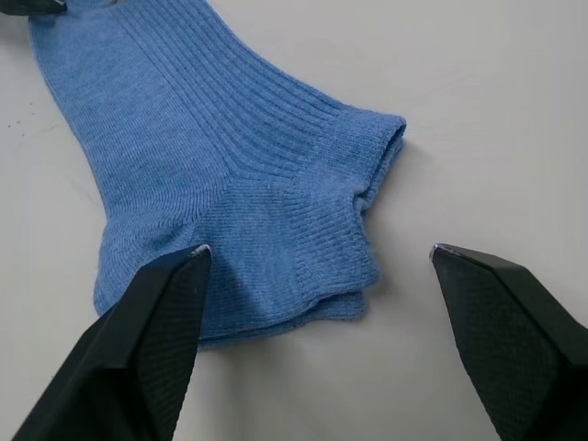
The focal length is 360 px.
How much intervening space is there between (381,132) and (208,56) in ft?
0.25

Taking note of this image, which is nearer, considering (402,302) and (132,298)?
(132,298)

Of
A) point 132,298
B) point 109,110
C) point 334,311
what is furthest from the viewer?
point 109,110

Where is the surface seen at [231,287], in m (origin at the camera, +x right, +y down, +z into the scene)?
(-0.017, 0.018, 0.101)

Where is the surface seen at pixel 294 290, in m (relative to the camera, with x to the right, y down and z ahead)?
(0.000, 0.018, 0.095)

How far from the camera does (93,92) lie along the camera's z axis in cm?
14.5

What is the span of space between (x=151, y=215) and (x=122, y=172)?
2.3 centimetres

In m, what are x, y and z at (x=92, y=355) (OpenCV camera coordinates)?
(-0.032, 0.021, 0.057)

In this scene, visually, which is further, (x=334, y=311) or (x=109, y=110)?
(x=109, y=110)

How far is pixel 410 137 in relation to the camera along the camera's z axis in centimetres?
11.5

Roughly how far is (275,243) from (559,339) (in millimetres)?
67

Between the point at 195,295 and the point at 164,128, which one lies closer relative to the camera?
the point at 195,295

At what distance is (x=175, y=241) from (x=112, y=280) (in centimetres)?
2.1

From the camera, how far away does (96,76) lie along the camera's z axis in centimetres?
14.9

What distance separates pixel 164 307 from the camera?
2.62 inches

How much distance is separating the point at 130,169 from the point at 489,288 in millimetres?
113

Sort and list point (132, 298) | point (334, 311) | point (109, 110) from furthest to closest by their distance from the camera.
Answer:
point (109, 110), point (334, 311), point (132, 298)

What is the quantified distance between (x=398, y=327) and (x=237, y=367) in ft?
0.15

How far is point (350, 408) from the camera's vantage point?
95 millimetres

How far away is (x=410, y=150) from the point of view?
11.4cm

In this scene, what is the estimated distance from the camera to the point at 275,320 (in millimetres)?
95

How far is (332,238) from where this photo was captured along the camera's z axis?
3.72 inches

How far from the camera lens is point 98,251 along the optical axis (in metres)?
0.13
